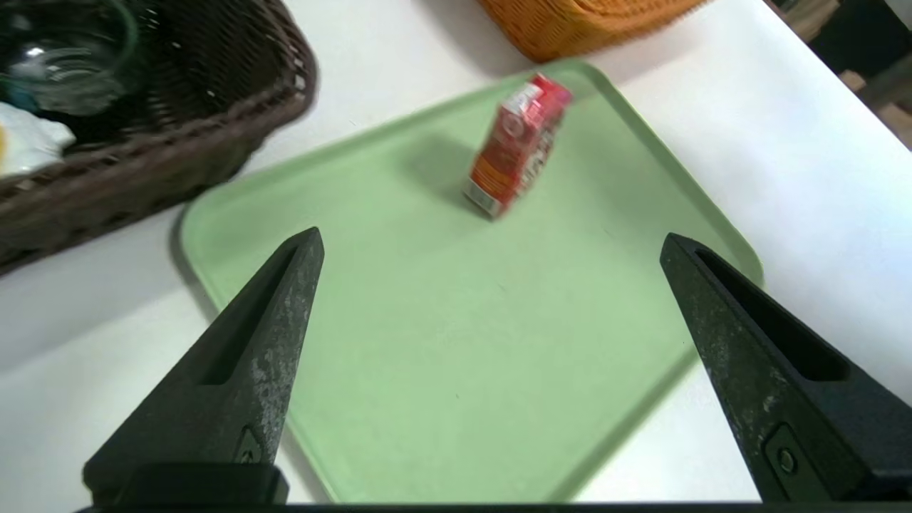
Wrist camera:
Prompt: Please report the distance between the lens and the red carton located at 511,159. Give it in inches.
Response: 11.2

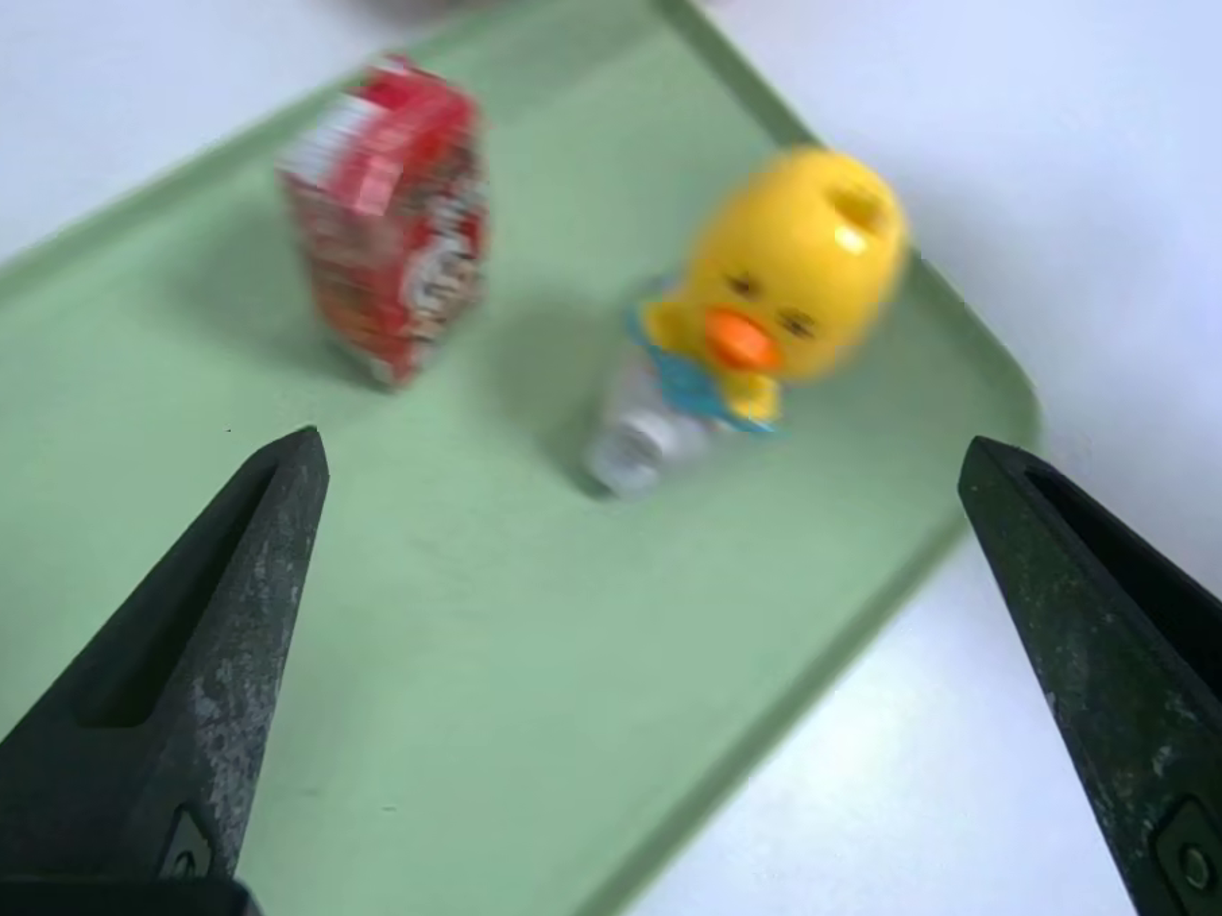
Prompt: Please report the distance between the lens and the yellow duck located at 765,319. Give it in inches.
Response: 8.4

